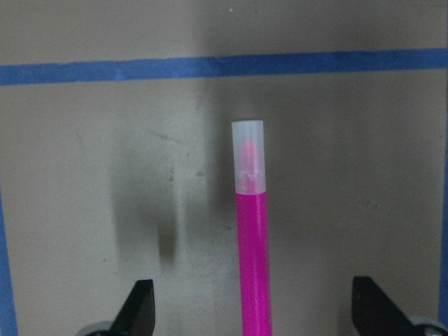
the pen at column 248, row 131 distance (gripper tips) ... 0.076 metres
